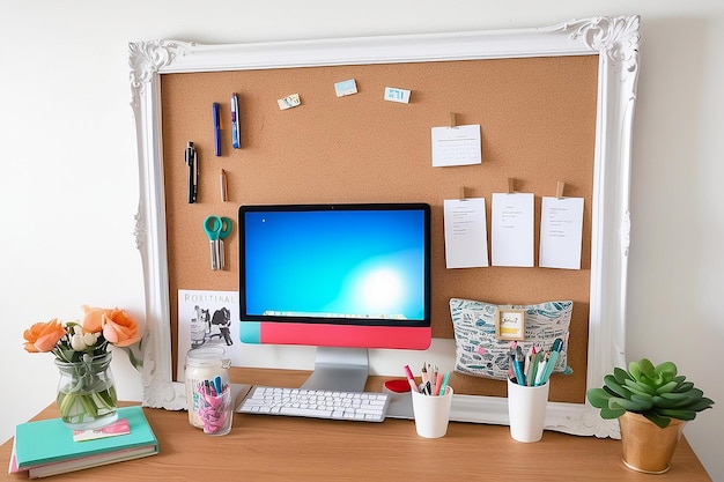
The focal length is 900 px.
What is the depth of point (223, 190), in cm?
232.1
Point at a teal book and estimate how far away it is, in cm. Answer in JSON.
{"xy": [79, 452], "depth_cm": 199.9}
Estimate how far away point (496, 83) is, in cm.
217.9
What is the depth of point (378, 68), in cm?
222.9
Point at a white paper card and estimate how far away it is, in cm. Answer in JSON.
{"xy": [209, 325], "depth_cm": 237.0}
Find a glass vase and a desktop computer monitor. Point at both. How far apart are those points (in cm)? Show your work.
Glass vase: at (87, 392), depth ≈ 216.4 cm
Desktop computer monitor: at (335, 282), depth ≈ 225.1 cm
Gap in the image plane ≈ 65.2 cm
Depth gap = 225.1 − 216.4 = 8.7 cm
Distance = √(gap in the image plane² + depth gap²) = √(65.2² + 8.7²) = 65.8 cm
